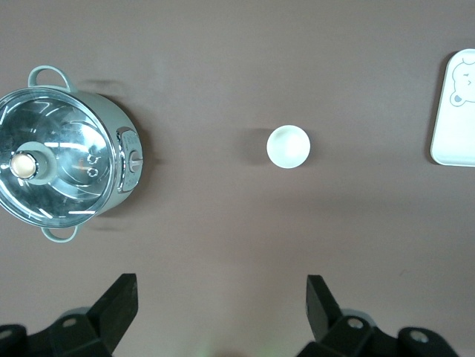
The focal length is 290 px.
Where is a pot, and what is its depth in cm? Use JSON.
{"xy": [71, 156], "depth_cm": 54.4}
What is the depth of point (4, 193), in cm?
50.7
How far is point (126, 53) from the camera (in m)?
0.578
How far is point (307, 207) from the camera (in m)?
0.625
